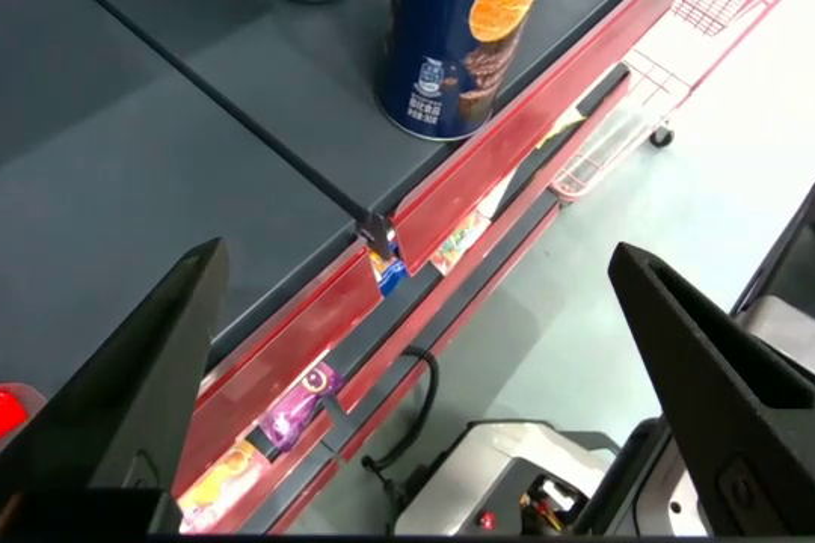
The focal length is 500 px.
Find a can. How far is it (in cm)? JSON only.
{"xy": [455, 36], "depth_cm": 21.6}
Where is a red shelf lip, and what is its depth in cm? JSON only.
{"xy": [444, 196], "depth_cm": 27.5}
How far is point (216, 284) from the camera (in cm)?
11.8
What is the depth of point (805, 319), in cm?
41.4
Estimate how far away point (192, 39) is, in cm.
28.0
